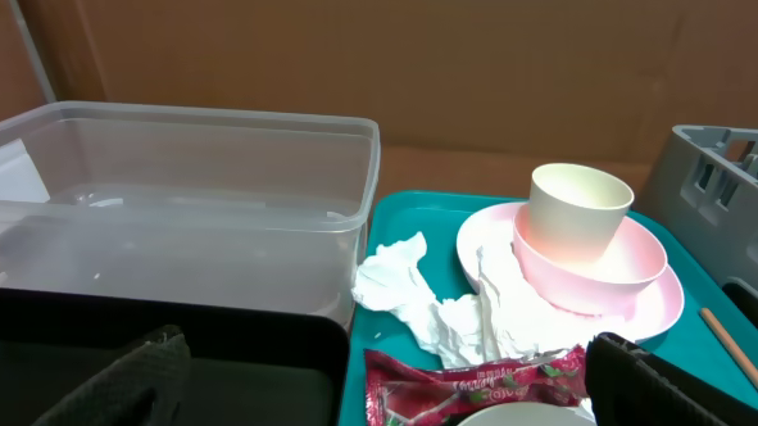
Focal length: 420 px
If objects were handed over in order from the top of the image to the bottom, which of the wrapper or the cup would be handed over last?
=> the wrapper
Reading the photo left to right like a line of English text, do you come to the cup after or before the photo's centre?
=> after
